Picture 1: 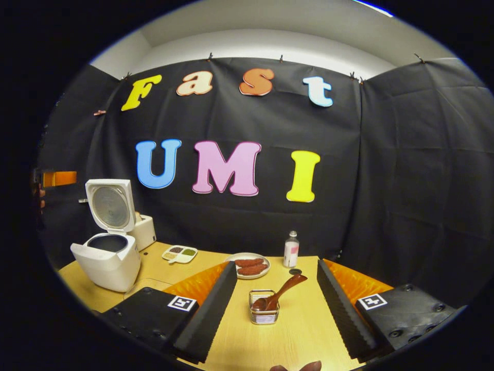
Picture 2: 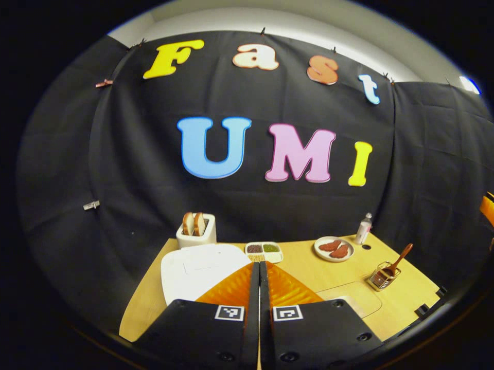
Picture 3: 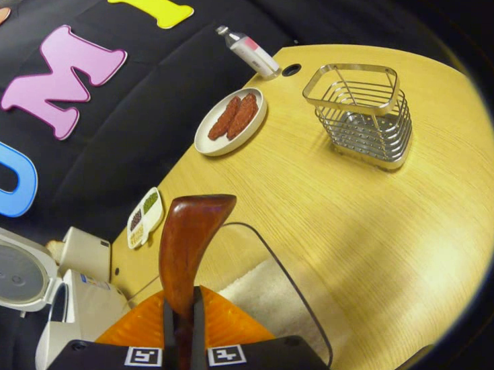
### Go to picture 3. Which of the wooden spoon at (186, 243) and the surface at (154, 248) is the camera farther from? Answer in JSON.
{"value": "surface at (154, 248)"}

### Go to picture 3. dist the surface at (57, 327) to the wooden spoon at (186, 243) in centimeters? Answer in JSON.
{"value_cm": 24.9}

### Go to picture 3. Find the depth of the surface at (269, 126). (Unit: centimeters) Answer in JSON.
{"value_cm": 39.9}

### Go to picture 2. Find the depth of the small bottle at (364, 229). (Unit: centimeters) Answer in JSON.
{"value_cm": 65.8}

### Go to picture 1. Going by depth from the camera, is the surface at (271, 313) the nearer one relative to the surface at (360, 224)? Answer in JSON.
{"value": true}

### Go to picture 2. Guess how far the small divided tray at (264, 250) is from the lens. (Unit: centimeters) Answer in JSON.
{"value_cm": 69.9}

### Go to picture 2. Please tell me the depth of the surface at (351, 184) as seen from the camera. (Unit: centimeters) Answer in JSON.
{"value_cm": 77.4}

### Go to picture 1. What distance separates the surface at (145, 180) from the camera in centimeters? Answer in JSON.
{"value_cm": 86.4}

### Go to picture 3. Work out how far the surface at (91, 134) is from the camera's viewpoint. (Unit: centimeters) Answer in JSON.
{"value_cm": 50.0}

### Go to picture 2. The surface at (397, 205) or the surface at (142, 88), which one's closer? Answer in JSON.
{"value": "surface at (142, 88)"}

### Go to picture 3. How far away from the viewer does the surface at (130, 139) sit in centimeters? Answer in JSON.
{"value_cm": 56.9}

